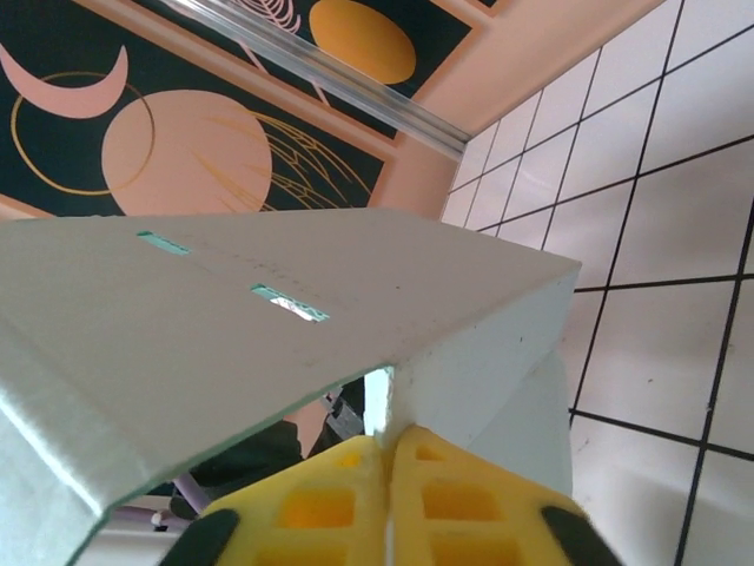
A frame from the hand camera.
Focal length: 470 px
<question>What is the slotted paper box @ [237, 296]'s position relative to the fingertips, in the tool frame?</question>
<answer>3.4 centimetres to the left; 2.3 centimetres up; 2.6 centimetres forward</answer>
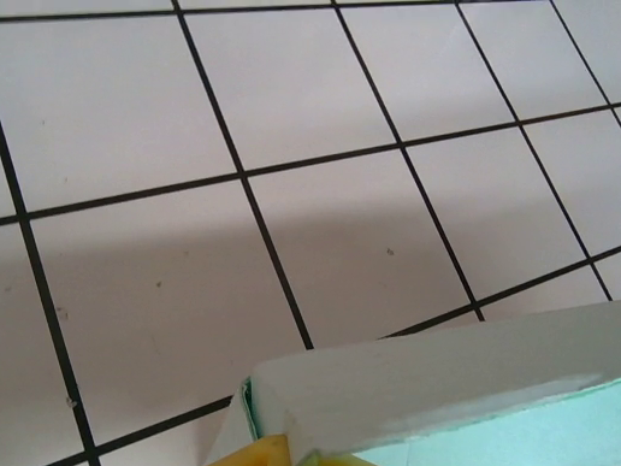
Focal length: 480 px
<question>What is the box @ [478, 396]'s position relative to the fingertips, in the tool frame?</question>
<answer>3.6 centimetres to the right; 1.3 centimetres up; 0.5 centimetres forward</answer>
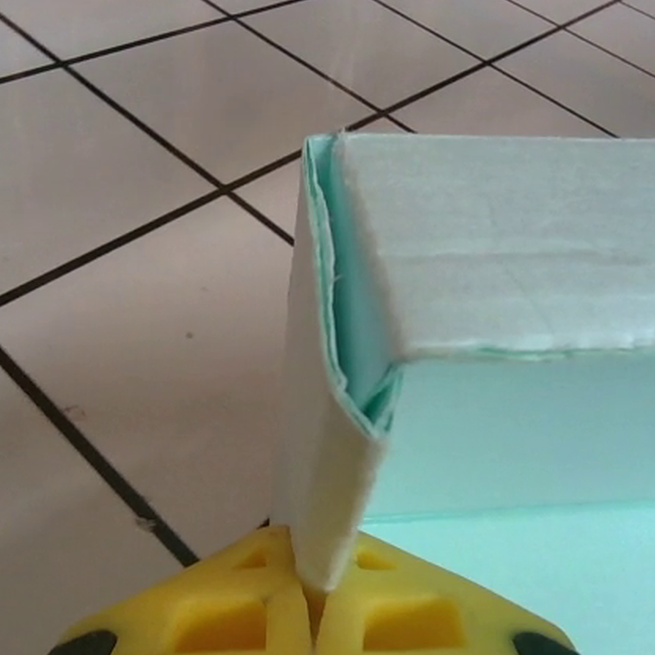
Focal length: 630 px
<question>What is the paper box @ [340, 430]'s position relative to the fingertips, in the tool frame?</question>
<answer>0.3 centimetres to the right; 3.9 centimetres up; 2.1 centimetres back</answer>
